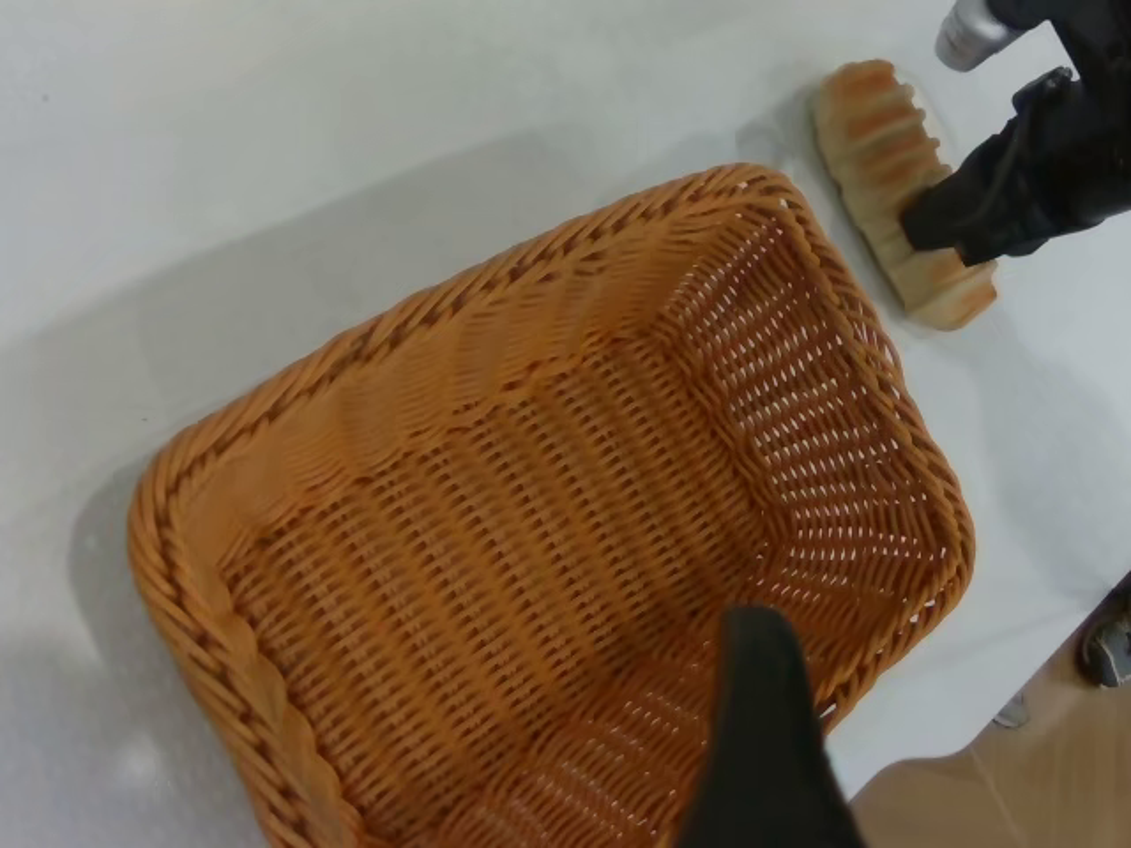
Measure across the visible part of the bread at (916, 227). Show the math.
Physical size ≈ 15.2 cm
Opposite edges: (842, 68), (962, 326)
Apparent size = √((962 - 842)² + (326 - 68)²) = 285 px
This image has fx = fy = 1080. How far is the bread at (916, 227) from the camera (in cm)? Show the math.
Distance = focal length × physical size / apparent size = 1080 × 15.2 / 285 = 57.6 cm
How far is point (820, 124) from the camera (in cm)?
58.3
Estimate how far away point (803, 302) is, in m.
0.45
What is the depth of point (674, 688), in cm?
43.9
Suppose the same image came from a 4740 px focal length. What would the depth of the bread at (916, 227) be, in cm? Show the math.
Distance = focal length × physical size / apparent size = 4740 × 15.2 / 285 = 252.8 cm
